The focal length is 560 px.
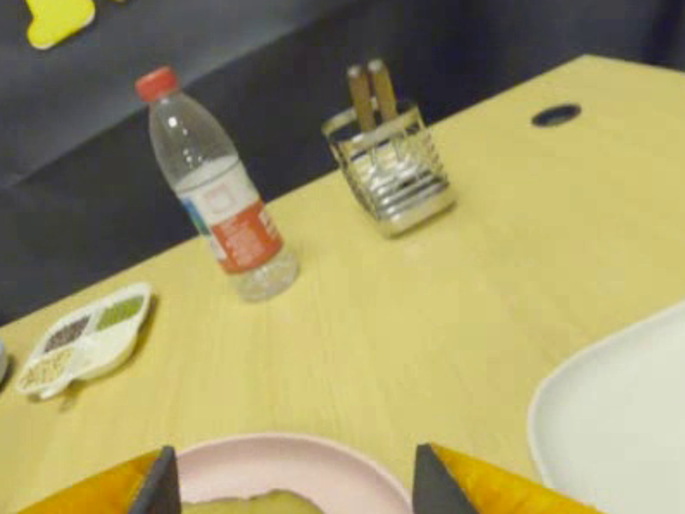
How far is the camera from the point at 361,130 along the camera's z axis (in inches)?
17.17

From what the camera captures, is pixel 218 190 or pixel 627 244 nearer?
pixel 627 244

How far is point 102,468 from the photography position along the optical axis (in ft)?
1.132

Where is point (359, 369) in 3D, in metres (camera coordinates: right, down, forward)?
(0.012, 0.083, 0.350)

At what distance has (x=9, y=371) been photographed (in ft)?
1.841

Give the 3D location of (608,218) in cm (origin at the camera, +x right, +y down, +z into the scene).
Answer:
(19.8, -2.9, 37.9)

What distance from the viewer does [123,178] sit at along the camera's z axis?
79.2 cm

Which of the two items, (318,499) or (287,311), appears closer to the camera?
(318,499)

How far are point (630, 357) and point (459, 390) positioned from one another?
0.318ft

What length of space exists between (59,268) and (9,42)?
0.425 meters

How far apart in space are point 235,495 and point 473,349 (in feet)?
0.546

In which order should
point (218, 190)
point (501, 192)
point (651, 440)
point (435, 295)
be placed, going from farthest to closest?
point (501, 192) → point (218, 190) → point (435, 295) → point (651, 440)

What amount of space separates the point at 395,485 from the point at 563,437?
0.254 feet

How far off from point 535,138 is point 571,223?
0.210 meters

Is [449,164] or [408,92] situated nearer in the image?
[449,164]

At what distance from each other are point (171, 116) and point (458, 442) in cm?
34.0

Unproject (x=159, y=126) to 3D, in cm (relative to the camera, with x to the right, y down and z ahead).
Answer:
(-14.6, -11.8, 41.7)

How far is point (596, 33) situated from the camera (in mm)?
811

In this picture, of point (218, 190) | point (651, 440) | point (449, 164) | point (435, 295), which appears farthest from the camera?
point (449, 164)

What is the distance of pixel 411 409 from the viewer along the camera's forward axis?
299 mm

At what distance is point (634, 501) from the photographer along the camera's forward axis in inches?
6.92

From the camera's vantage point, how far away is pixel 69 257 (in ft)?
2.693

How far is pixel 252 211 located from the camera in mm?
458
